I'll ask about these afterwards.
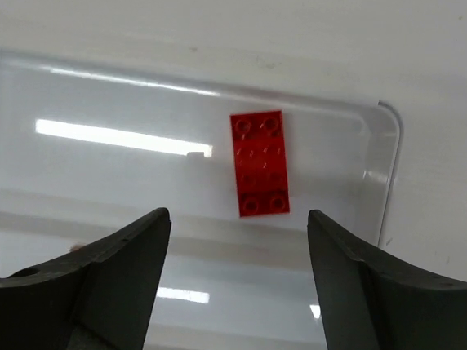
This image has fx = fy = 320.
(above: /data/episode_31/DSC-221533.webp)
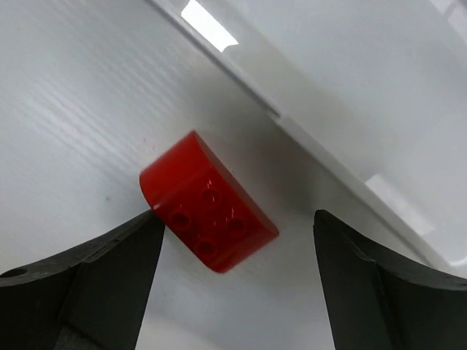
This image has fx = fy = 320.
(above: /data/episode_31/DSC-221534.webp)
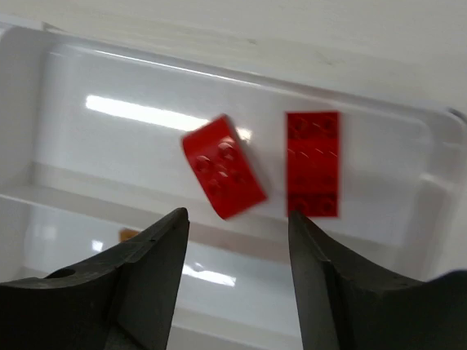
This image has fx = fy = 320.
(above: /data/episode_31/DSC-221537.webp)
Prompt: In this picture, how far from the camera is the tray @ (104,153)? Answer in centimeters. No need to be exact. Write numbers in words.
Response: twenty-two centimetres

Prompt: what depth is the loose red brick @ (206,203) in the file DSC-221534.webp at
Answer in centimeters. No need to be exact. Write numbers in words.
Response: thirteen centimetres

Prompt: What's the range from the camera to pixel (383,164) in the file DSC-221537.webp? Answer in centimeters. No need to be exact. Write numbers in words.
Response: twenty centimetres

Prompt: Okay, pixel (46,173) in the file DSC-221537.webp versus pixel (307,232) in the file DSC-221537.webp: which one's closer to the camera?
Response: pixel (307,232) in the file DSC-221537.webp

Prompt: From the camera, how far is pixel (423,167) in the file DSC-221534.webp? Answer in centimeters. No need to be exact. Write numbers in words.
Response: fourteen centimetres

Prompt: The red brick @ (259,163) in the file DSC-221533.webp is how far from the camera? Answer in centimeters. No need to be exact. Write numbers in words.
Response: nineteen centimetres

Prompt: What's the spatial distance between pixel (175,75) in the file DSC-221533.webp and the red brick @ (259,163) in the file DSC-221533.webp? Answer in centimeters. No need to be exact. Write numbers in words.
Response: eight centimetres

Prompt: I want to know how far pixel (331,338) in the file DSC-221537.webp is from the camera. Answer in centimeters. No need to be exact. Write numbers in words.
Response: seven centimetres

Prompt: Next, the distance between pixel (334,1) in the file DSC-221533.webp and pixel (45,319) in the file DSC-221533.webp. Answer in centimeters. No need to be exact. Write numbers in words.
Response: twenty-two centimetres

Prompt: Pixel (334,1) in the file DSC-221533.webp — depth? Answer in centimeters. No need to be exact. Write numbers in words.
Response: twenty centimetres

